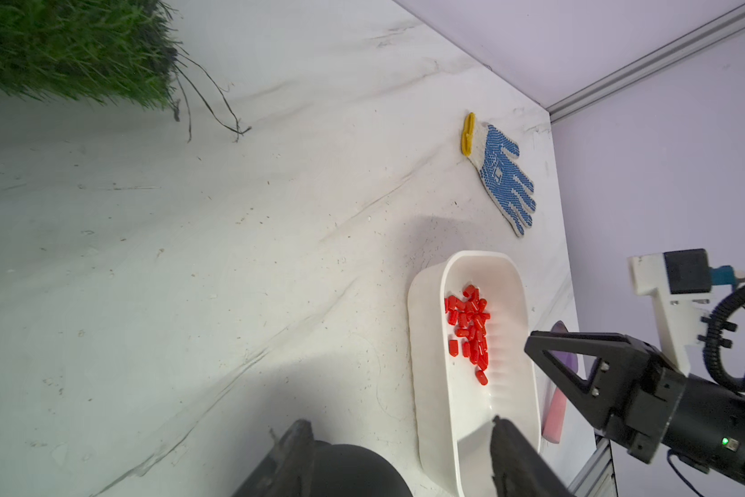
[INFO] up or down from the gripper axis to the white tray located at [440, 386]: down
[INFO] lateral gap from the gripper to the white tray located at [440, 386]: 3.1 cm right
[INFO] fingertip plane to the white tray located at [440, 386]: 14.7 cm
